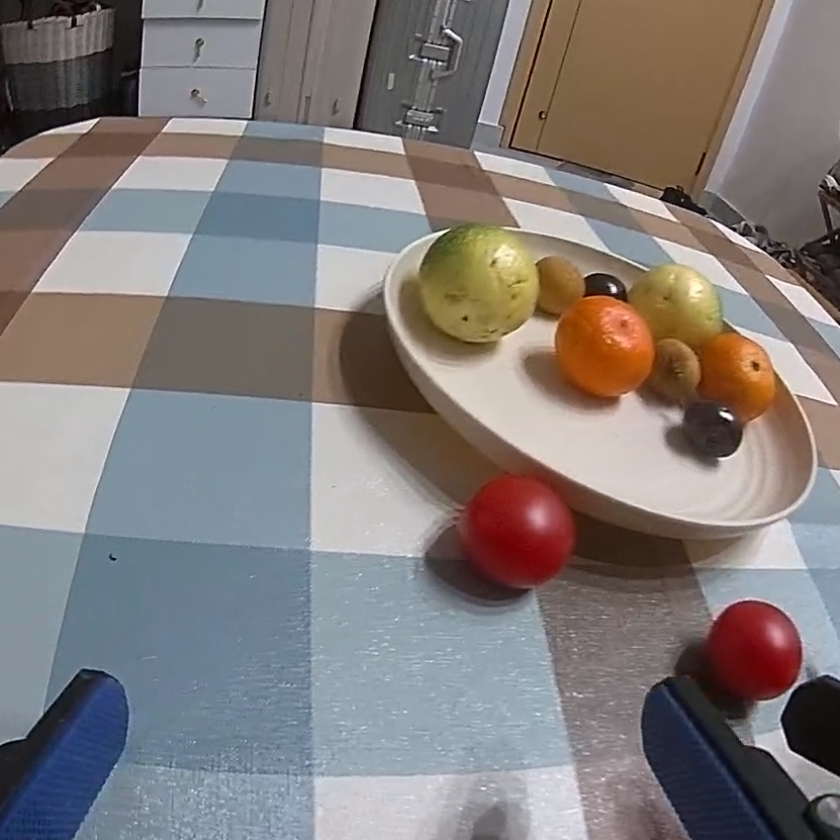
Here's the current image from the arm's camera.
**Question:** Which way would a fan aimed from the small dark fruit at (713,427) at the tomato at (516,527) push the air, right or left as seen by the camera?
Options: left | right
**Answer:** left

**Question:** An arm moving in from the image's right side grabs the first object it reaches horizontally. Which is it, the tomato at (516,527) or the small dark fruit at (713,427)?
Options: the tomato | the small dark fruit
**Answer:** the small dark fruit

